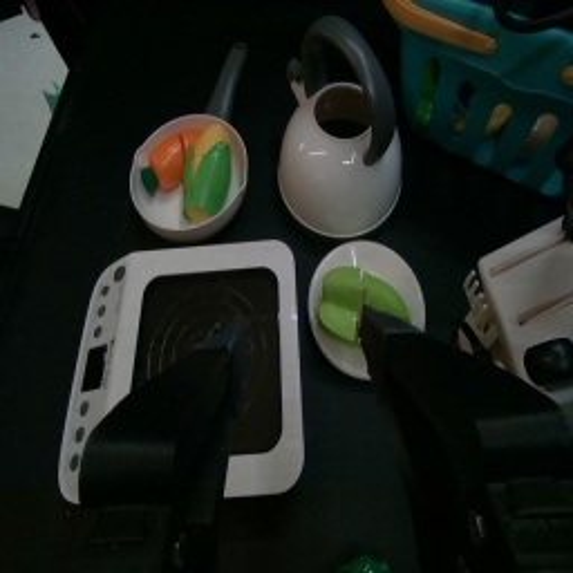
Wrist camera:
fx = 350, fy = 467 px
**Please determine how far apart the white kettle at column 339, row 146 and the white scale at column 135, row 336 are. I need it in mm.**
198 millimeters.

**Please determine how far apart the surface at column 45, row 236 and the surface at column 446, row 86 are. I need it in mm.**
393 millimeters.

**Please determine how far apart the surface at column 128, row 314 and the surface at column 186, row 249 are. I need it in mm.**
60 millimeters.

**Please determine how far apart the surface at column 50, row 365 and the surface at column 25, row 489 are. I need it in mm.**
72 millimeters.

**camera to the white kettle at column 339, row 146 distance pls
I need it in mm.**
289 millimeters.

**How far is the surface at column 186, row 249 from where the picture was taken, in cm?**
29.6 centimeters.

